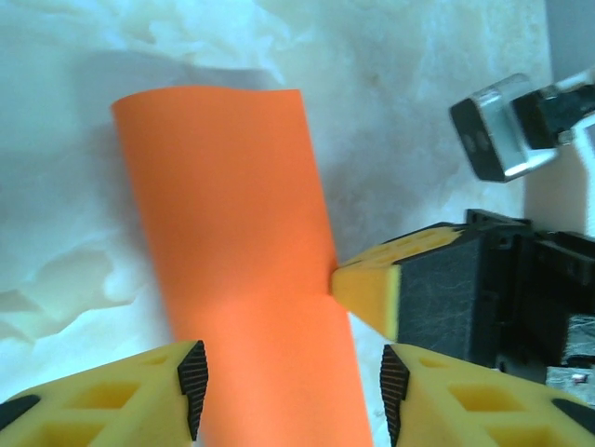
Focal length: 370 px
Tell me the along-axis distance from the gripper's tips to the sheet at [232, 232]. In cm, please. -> 6.8 cm
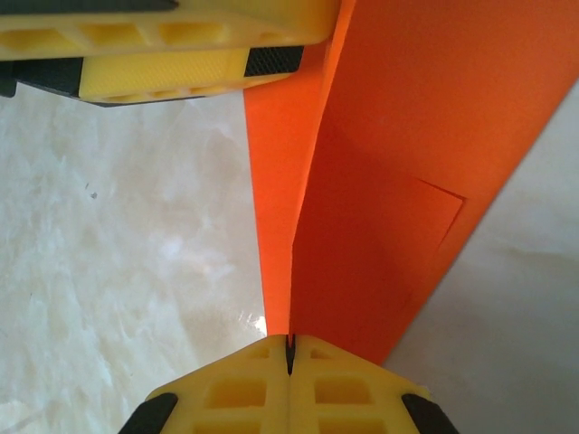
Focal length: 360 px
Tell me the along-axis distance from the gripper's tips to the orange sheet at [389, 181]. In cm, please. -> 2.3 cm
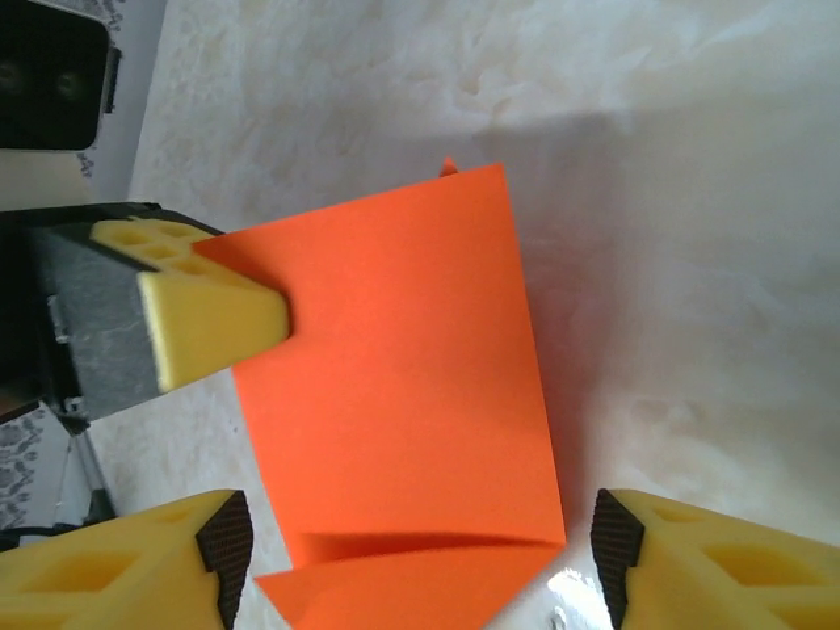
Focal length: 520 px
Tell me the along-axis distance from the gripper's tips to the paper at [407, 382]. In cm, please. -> 5.4 cm
